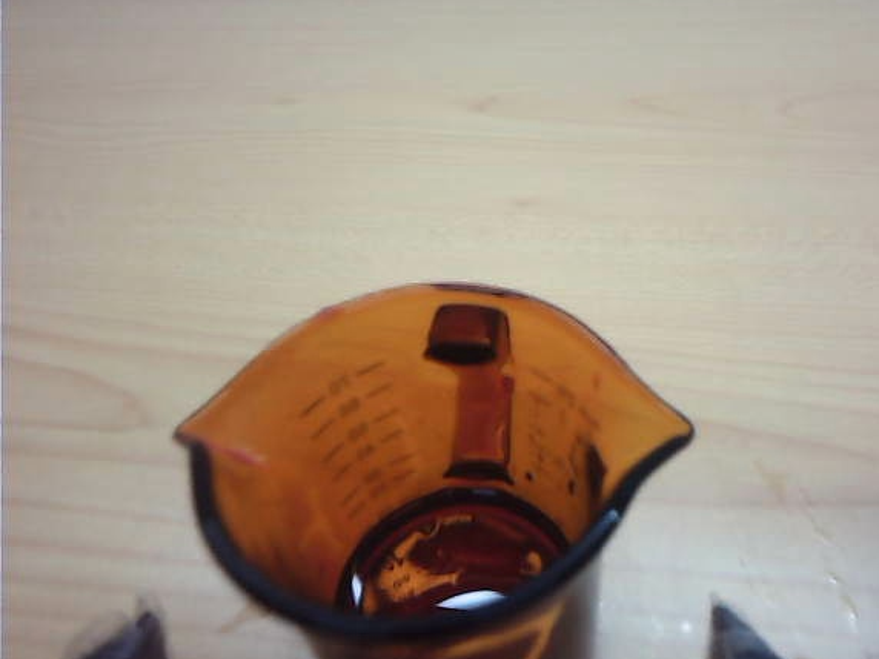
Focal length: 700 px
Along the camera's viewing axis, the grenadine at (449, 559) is 14 cm out.
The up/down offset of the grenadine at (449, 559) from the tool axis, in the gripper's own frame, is 3 cm down.
